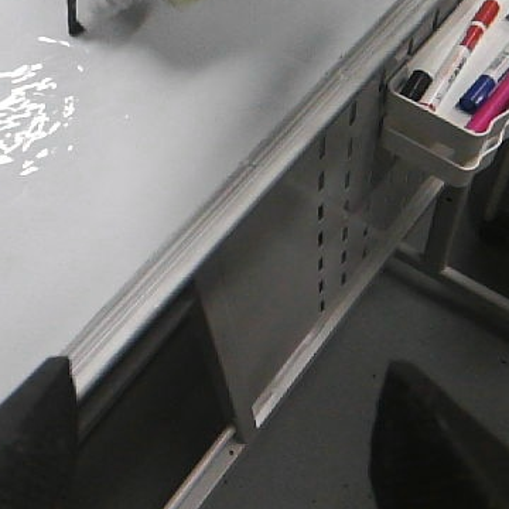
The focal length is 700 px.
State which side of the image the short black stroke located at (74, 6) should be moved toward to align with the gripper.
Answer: Right
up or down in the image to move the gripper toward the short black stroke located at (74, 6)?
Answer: Up
